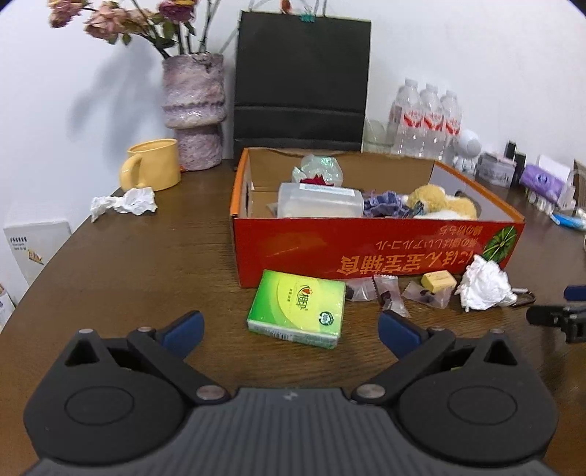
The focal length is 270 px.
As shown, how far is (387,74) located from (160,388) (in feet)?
2.287

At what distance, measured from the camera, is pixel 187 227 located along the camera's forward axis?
323 mm

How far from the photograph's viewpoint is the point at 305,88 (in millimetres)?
446

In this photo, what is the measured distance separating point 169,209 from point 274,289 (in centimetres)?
24.9

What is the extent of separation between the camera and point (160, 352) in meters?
0.075

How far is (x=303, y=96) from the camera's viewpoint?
0.454m

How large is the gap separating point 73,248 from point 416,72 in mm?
770

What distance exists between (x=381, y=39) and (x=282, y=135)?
35.1 centimetres

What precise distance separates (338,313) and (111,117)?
68.1 centimetres

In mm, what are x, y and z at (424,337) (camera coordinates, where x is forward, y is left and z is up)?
(93, -51, -35)

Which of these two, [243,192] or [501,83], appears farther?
[501,83]

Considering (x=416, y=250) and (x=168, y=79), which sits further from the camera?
(x=168, y=79)

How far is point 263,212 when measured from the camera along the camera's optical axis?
0.362 metres

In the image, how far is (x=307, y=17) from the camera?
377mm

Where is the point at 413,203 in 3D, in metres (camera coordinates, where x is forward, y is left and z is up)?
(0.329, -0.157, 0.054)

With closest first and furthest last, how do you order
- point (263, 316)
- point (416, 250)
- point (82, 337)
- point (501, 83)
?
point (82, 337) < point (263, 316) < point (416, 250) < point (501, 83)

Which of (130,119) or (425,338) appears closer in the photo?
(425,338)

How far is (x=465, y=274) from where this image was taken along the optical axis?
0.749 feet

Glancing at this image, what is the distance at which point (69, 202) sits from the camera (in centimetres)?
60.5

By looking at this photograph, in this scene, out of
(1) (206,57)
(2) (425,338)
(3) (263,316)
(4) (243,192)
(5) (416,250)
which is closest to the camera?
(2) (425,338)

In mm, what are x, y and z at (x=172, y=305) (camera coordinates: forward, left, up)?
(215, 103, -51)

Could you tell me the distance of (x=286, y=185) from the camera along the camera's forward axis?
10.54 inches

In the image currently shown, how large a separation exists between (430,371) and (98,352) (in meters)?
0.105
